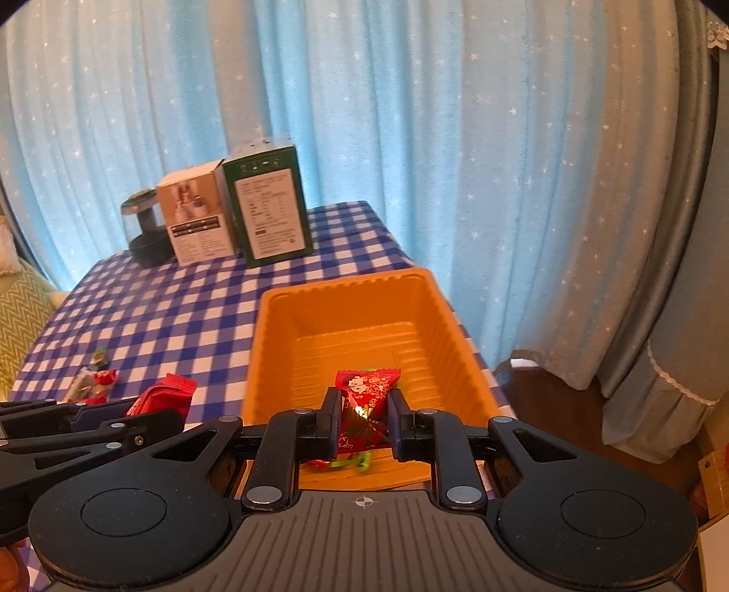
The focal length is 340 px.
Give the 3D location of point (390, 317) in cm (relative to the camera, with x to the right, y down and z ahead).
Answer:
(3.6, 0.3, 44.9)

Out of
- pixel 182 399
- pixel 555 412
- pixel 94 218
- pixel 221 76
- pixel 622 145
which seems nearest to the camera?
pixel 182 399

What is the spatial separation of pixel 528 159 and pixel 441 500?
0.917 meters

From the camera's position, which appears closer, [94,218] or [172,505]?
[172,505]

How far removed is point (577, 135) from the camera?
0.703 metres

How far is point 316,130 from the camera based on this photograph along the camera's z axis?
28.92 inches

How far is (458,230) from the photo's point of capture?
91.1cm

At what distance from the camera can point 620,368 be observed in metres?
1.006

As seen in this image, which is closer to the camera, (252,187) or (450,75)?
(252,187)

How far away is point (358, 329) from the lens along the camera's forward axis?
451 millimetres

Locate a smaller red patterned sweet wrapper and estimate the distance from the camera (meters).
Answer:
(365, 401), 0.130 meters

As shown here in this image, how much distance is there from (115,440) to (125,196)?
1128 millimetres

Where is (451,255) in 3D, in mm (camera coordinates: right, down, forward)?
(259, -175, 967)

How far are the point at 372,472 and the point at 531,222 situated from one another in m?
0.848

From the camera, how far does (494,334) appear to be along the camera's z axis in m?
1.090

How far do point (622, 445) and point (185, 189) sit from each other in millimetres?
1554

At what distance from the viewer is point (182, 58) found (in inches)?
24.93

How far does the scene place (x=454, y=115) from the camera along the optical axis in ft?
2.323
